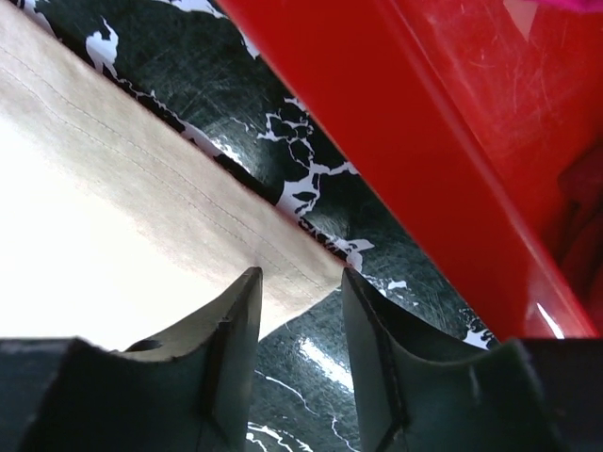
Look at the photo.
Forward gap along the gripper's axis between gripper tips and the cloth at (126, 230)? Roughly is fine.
Approximately 15 mm.
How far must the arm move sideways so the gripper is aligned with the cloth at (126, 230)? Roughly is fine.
Left 71 mm.
